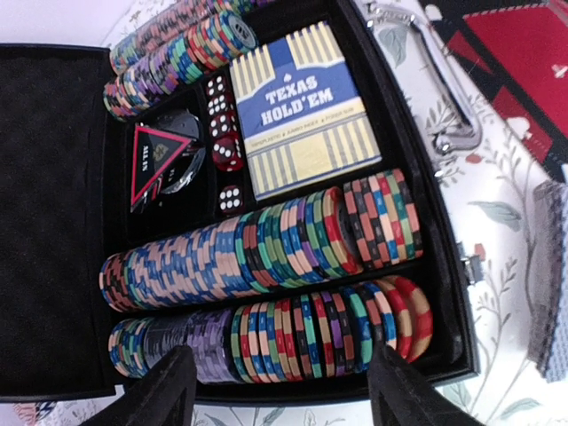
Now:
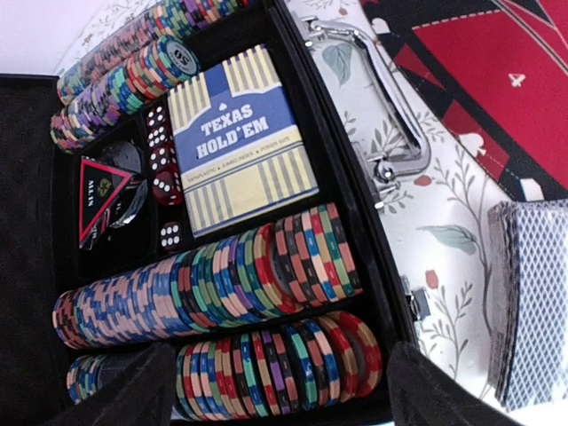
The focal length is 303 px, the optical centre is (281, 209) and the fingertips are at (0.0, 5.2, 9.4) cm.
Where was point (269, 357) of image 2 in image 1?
[329, 315]
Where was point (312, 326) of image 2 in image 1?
[372, 286]
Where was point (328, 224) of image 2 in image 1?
[395, 187]
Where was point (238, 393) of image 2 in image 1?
[296, 351]
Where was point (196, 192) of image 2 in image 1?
[260, 156]
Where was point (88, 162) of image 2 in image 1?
[142, 129]
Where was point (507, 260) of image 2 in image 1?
[551, 235]
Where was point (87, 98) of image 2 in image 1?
[144, 66]
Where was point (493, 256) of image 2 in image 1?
[536, 233]
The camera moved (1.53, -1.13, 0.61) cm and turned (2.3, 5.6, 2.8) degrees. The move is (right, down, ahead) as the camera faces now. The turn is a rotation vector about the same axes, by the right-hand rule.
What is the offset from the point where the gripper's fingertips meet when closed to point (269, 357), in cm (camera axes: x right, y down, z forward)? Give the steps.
In image 1: (329, 315)
Lens distortion: too large to triangulate
Depth ≈ 10.8 cm
Right of the camera ≈ -0.5 cm
Down from the camera ≈ 5.8 cm
Offset = (right, down, depth) - fingertips = (-0.5, 5.8, 10.8) - (0.0, 5.2, 9.4) = (-0.5, 0.6, 1.4) cm
Between the fingers? maybe
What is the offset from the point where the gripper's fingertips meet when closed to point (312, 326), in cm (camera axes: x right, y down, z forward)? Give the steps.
In image 1: (372, 286)
Lens distortion: too large to triangulate
Depth ≈ 11.3 cm
Right of the camera ≈ 1.2 cm
Down from the camera ≈ 4.6 cm
Offset = (right, down, depth) - fingertips = (1.2, 4.6, 11.3) - (0.0, 5.2, 9.4) = (1.2, -0.6, 1.9) cm
Between the fingers? no
